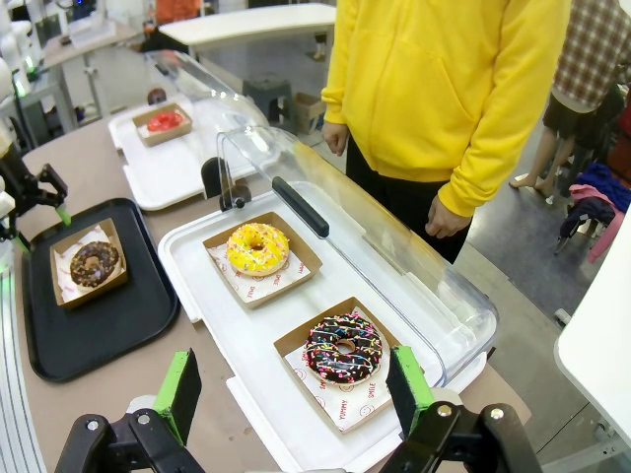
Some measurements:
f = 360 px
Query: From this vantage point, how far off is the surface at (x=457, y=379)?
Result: 0.405 m or so.
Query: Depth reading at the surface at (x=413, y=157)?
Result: 0.599 m.
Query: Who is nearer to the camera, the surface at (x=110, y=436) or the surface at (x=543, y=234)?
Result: The surface at (x=110, y=436) is closer.
